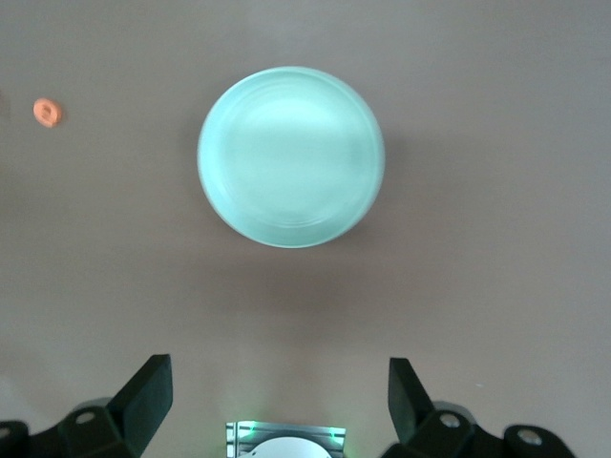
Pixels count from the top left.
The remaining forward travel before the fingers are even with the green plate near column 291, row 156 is 27.0 centimetres.
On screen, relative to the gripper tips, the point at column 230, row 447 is lower.
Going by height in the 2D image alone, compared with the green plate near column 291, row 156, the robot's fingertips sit lower.
